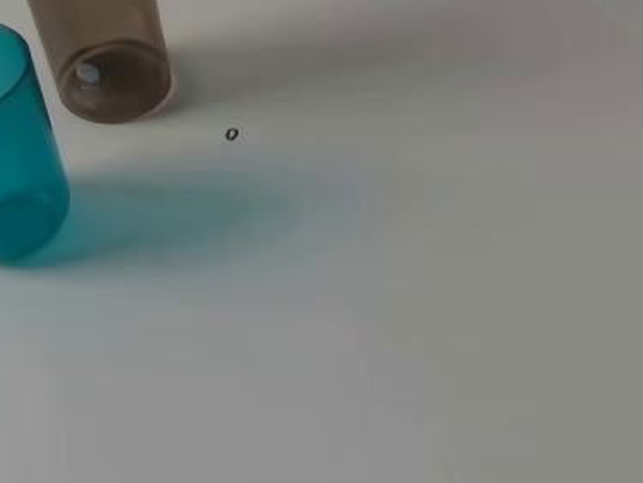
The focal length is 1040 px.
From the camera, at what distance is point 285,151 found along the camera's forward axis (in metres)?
0.534

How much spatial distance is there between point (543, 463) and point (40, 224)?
0.821 ft

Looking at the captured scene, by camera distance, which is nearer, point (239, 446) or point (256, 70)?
point (239, 446)

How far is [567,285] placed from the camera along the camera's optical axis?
47.1 cm

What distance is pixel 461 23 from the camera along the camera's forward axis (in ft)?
1.972

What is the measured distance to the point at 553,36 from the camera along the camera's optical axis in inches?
23.26

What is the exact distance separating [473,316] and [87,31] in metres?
0.233

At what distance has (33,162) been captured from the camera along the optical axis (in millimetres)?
465

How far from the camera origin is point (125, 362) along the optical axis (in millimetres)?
448

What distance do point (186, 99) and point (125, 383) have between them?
0.183 metres

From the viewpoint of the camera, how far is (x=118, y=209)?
50.8 centimetres

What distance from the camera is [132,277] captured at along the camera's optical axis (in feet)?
1.573

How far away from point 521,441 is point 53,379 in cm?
19.7

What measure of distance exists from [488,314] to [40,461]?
0.200 m

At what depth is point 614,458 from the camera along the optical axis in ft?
1.356

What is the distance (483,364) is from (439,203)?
0.314 feet

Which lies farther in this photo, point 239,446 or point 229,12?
point 229,12

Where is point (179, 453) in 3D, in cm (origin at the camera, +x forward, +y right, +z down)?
(41.9, -5.7, 8.5)

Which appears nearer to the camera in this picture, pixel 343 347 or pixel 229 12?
pixel 343 347

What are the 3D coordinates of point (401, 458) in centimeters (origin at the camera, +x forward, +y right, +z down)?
(41.5, 3.2, 8.6)

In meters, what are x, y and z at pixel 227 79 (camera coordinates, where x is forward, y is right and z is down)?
(0.573, -0.052, -0.089)
